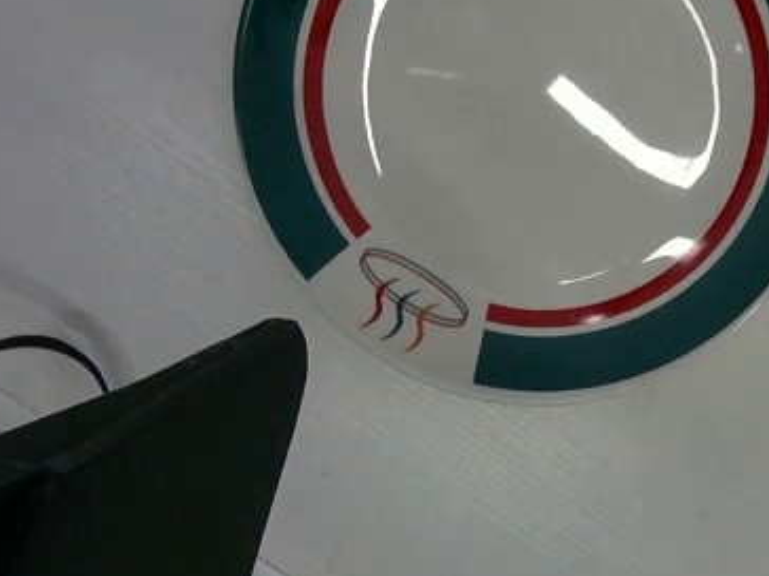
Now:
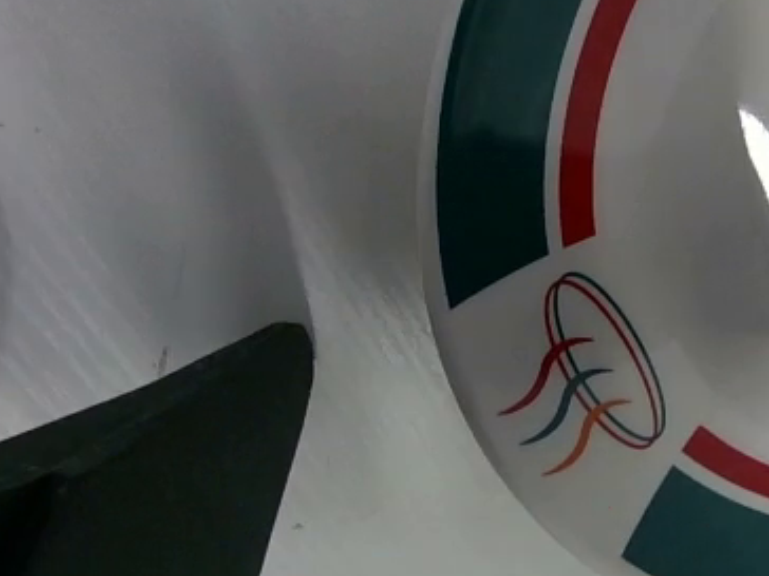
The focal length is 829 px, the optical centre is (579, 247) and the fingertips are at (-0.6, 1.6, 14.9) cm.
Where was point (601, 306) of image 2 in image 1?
[396, 261]
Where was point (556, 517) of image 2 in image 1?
[422, 372]
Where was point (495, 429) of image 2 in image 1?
[362, 335]
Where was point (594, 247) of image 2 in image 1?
[374, 234]
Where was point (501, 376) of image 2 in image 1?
[353, 308]
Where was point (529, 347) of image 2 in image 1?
[363, 291]
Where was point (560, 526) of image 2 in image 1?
[426, 375]
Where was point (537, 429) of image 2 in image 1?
[389, 330]
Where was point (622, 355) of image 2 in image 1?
[422, 282]
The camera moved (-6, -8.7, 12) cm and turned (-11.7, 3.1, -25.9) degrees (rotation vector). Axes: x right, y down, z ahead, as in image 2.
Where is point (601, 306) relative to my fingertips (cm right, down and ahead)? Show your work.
Match in image 1: (396, 261)
Lens distortion: small
With the camera's turn undone = (396, 261) rotated by (11.7, -3.1, 25.9) degrees = (396, -1)
Shift in y = -1 - 306 = -307 px
Pixels from centre = -1 - 247 = -248 px
Depth = (focal length × move down - pixels from centre × move ahead) / shift = (829 × (-8.7) - (-248) × 12) / (-307) = (-7212.3 - (-2976)) / (-307) = -4236.3 / (-307) = 13.8 cm
Right of the camera = (x - centre x) × depth / focal length = (601 - 579) × 13.8 / 829 = 0.4 cm
Down from the camera = (y - centre y) × depth / focal length = (306 - 247) × 13.8 / 829 = 1.0 cm
From the fingertips = (right, down, depth) - fingertips = (0.4, 1.0, 13.8) - (-0.6, 1.6, 14.9) = (1.0, -0.6, -1.1) cm
Between the fingers? maybe
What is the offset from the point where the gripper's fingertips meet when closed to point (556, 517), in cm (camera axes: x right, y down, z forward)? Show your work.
Match in image 1: (422, 372)
Lens distortion: small
With the camera's turn undone = (422, 372) rotated by (11.7, -3.1, 25.9) degrees = (375, 116)
Shift in y = 116 - 517 = -401 px
Pixels from centre = 116 - 247 = -131 px
Depth = (focal length × move down - pixels from centre × move ahead) / shift = (829 × (-8.7) - (-131) × 12) / (-401) = (-7212.3 - (-1572)) / (-401) = -5640.3 / (-401) = 14.1 cm
Right of the camera = (x - centre x) × depth / focal length = (556 - 579) × 14.1 / 829 = -0.4 cm
Down from the camera = (y - centre y) × depth / focal length = (517 - 247) × 14.1 / 829 = 4.6 cm
From the fingertips = (right, down, depth) - fingertips = (-0.4, 4.6, 14.1) - (-0.6, 1.6, 14.9) = (0.2, 3.0, -0.8) cm
Between the fingers? maybe
